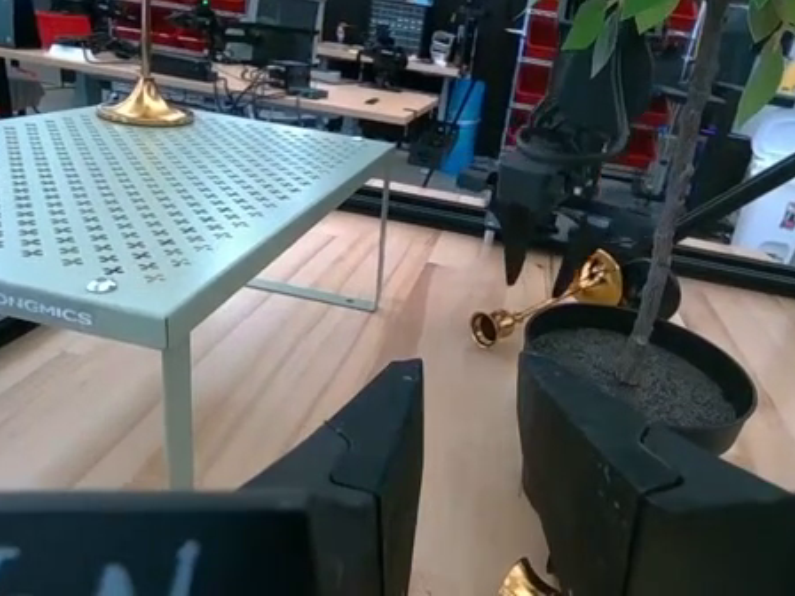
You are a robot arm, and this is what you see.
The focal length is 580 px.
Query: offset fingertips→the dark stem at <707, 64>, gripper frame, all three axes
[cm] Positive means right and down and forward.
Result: [11.3, -5.9, 16.8]
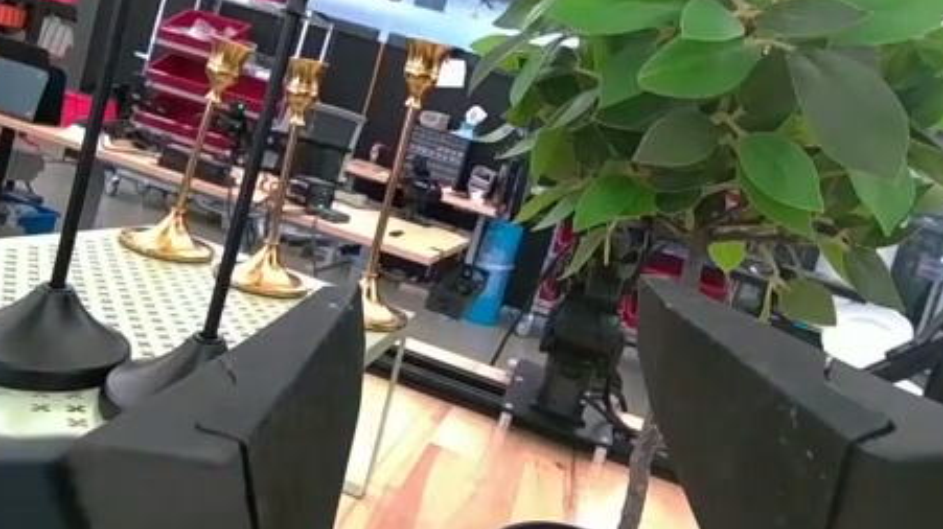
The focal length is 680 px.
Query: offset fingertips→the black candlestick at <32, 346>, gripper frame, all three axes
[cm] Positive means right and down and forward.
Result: [-16.6, 8.5, 12.1]
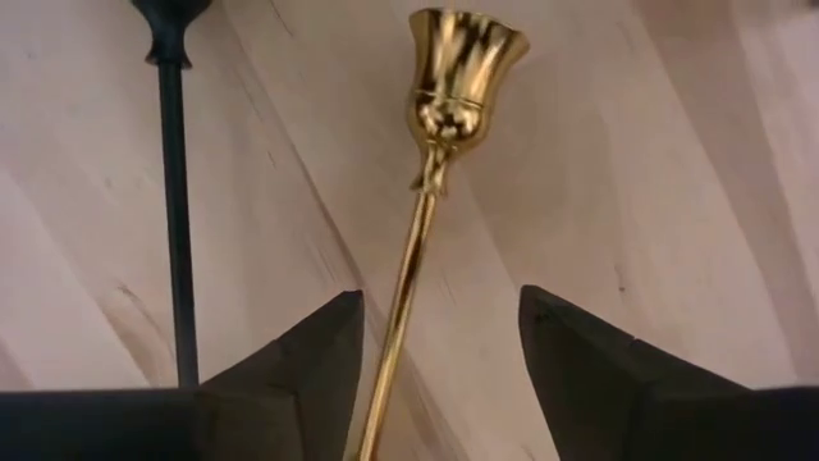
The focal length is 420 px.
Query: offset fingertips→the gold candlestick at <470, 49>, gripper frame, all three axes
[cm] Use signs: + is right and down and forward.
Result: [0.6, -6.2, 1.9]
